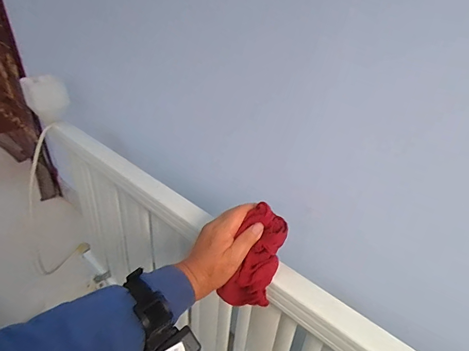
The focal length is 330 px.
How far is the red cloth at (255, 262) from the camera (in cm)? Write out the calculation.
Opposite edges: (267, 203), (233, 306)
True span ≈ 14.4 cm
Apparent span = √((267 - 233)² + (306 - 203)²) = 108 px
Distance from the camera = focal length × true span / apparent span = 330 × 14.4 / 108 = 44.0 cm
